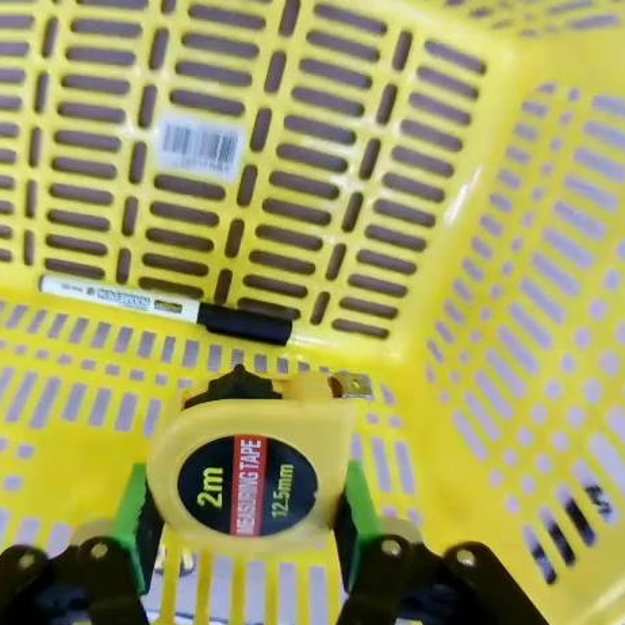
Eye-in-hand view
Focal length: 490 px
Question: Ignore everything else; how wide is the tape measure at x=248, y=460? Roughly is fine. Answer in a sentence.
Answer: To grasp the tape measure at x=248, y=460, the gripper must open about 5cm.

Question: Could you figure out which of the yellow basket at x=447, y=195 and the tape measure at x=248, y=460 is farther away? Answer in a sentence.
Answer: Comparing how far the yellow basket at x=447, y=195 and the tape measure at x=248, y=460 are from the camera, the farther is the yellow basket.

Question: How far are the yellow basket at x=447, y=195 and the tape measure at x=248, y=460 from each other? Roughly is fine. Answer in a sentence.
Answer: Going straight from the yellow basket at x=447, y=195 to the tape measure at x=248, y=460 covers 18cm.

